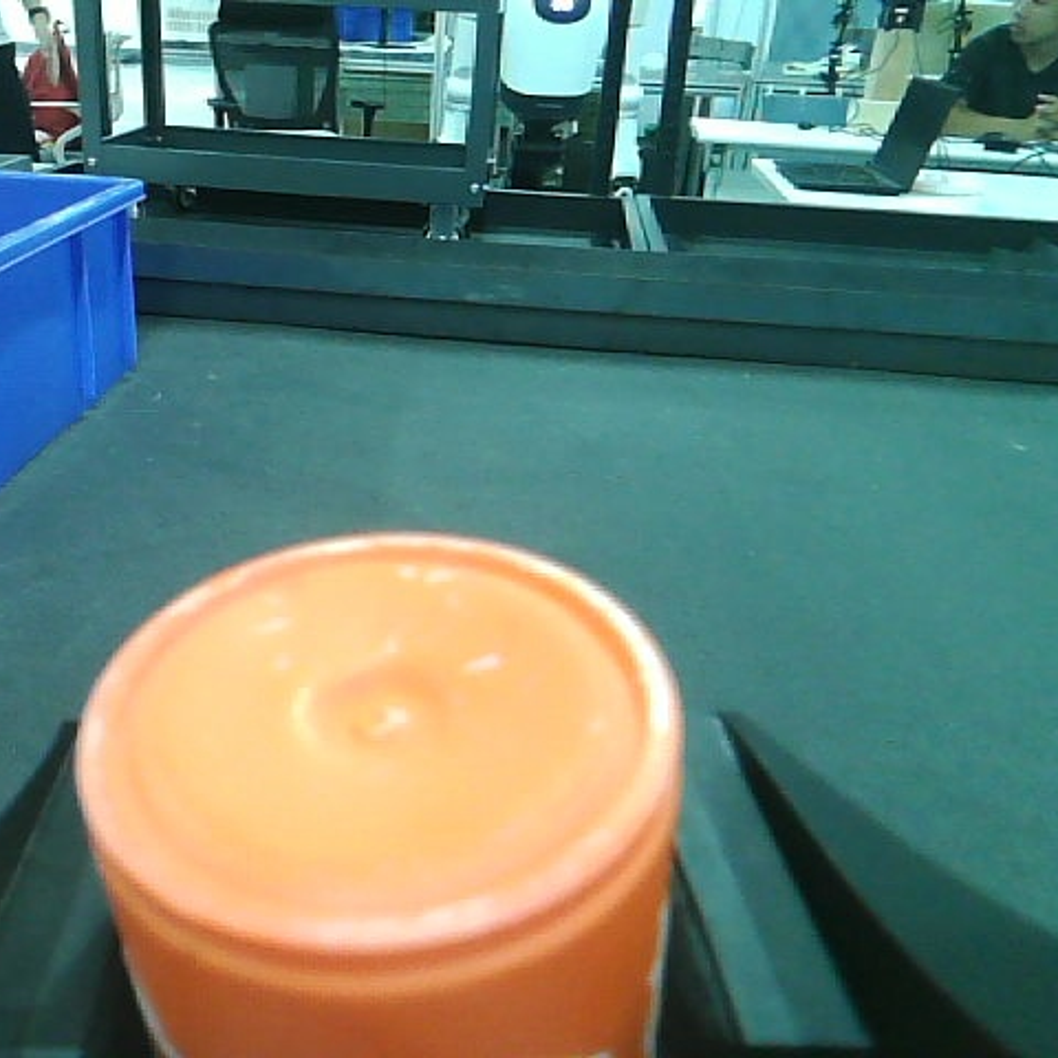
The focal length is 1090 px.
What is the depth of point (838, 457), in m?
0.880
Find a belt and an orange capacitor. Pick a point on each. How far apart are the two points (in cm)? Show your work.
Belt: pixel (785, 549), depth ≈ 74.0 cm
Orange capacitor: pixel (375, 726), depth ≈ 8.5 cm
Offset in the image plane ≈ 26.8 cm
Depth offset = 74.0 - 8.5 = 65.5 cm
Straight-line distance = sqrt(offset in the image plane^2 + depth offset^2) = sqrt(26.8^2 + 65.5^2) = 70.8 cm
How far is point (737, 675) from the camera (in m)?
0.608
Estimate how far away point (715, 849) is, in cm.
9.0
